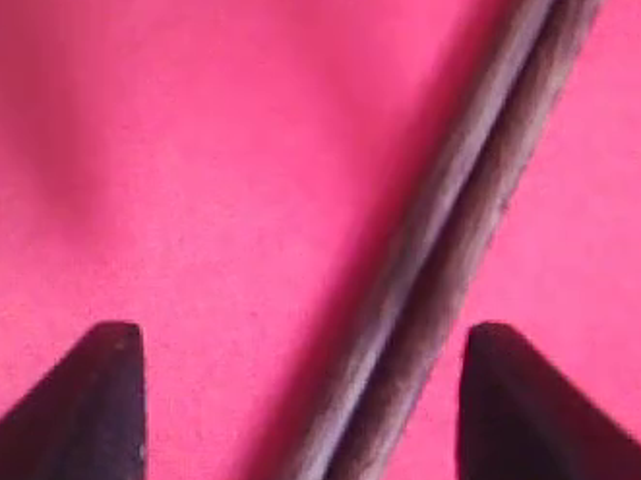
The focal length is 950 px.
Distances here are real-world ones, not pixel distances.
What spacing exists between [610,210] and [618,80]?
0.019m

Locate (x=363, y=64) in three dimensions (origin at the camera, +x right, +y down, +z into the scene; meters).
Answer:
(0.006, -0.026, 0.139)

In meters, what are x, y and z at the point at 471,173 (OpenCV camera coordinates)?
(0.022, -0.010, 0.141)

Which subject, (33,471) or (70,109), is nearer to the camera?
(33,471)

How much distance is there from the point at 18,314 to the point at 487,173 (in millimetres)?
72

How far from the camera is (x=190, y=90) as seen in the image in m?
0.139

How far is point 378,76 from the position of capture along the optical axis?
5.48 inches

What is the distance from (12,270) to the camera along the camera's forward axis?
0.142 metres

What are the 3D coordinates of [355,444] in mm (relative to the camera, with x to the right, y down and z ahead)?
(5, 29, 144)

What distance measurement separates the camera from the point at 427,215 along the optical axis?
140 millimetres

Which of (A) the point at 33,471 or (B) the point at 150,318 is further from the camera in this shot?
(B) the point at 150,318

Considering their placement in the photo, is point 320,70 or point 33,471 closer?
point 33,471

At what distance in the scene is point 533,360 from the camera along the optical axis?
10.8 centimetres

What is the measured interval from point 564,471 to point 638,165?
0.068 metres

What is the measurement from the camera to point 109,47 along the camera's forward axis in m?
0.138

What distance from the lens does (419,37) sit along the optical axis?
139mm

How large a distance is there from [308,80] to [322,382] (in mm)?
44

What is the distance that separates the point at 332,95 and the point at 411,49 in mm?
14

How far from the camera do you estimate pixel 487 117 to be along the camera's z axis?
0.460 feet

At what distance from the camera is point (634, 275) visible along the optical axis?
0.470 ft
